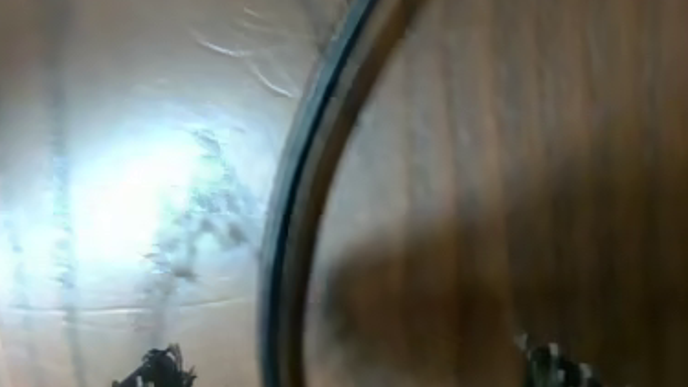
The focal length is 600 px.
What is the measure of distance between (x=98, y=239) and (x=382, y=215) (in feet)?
0.21

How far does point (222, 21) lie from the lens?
0.11 meters

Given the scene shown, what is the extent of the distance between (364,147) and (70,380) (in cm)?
9.2

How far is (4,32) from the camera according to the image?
0.12 metres

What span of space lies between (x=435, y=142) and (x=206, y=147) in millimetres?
44

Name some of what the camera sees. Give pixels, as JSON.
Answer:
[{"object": "blurred black strand", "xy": [274, 285]}]

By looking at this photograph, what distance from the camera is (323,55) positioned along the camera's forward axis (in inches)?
4.10

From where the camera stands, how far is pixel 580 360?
0.340 ft

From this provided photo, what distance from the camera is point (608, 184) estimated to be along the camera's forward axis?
0.313 feet

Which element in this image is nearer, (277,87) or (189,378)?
(277,87)

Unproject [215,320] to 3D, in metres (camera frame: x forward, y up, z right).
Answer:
(0.124, -0.026, -0.027)

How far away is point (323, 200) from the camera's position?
0.11 m

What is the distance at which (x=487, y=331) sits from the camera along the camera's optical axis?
0.352 ft

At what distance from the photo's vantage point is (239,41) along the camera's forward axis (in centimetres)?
10.8

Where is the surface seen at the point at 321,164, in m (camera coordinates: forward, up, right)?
(0.109, 0.005, -0.004)

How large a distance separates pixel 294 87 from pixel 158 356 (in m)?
0.07

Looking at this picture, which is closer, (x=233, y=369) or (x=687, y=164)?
(x=687, y=164)
